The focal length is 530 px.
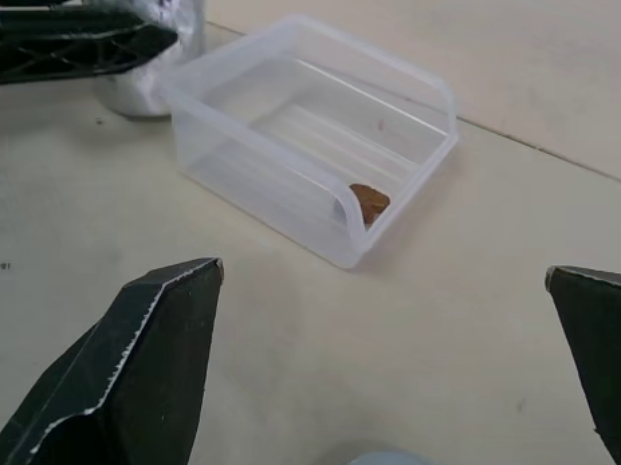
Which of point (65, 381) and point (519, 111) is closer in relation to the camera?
point (65, 381)

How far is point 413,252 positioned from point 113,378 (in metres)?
0.183

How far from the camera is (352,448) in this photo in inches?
6.58

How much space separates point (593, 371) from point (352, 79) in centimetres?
23.7

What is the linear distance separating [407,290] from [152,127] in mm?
148

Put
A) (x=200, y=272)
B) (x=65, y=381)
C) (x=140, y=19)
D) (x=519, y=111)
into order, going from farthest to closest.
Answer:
(x=519, y=111), (x=140, y=19), (x=200, y=272), (x=65, y=381)

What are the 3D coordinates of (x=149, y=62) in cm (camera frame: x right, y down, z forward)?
(-7.3, -7.8, 24.6)

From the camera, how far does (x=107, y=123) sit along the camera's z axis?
26.2 cm

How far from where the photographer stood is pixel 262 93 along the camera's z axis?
11.08 inches

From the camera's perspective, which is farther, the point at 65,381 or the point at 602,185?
the point at 602,185

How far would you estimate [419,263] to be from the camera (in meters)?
0.227

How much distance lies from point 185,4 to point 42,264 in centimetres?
13.2

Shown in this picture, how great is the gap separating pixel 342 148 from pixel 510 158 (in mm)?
100

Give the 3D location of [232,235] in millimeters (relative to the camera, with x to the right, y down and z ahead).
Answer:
(-32, 1, 224)

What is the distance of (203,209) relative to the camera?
23.2 centimetres

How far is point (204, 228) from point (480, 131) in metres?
0.179

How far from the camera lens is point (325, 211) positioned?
8.79 inches

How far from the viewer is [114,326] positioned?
2.73 inches

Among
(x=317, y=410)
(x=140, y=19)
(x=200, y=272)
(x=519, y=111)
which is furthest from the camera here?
(x=519, y=111)

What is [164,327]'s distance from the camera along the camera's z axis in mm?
73

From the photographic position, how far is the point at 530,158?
0.301m

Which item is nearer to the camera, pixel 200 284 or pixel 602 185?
pixel 200 284

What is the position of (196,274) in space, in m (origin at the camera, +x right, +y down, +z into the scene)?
(-0.019, 0.007, 0.089)
